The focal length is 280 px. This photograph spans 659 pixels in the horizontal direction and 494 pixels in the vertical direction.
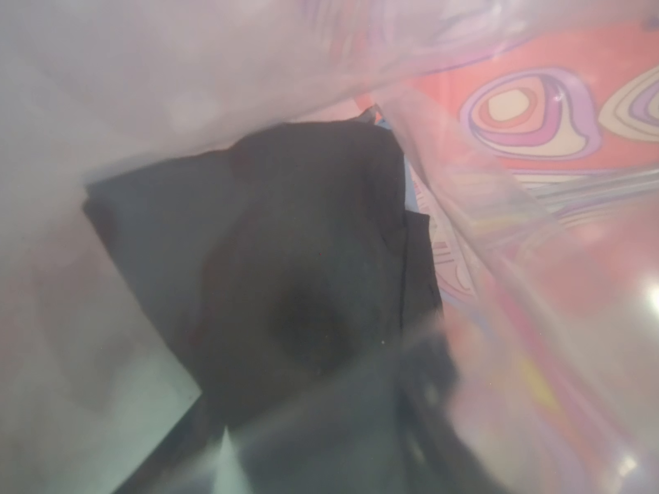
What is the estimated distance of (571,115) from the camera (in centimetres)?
44.7

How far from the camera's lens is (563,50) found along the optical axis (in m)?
0.360

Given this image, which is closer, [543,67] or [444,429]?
[444,429]

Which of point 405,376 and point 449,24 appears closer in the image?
point 405,376

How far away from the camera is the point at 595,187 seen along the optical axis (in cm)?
56.5

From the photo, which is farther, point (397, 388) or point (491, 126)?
point (491, 126)

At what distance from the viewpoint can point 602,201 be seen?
566mm

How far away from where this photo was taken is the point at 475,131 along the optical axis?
0.471 meters

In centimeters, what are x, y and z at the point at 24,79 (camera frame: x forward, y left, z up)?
(8.3, 10.1, 5.2)

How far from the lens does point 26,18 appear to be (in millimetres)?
86

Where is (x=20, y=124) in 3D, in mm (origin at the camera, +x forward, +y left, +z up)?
(81, 100, 37)

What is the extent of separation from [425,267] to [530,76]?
357 mm

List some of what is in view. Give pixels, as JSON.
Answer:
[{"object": "shirt", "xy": [297, 257]}]

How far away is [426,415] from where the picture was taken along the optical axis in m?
0.079

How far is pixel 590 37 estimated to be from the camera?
34.8 centimetres

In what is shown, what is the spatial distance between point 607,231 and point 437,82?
0.442 metres

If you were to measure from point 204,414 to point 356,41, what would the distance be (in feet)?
1.276

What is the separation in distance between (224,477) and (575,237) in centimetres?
65.7
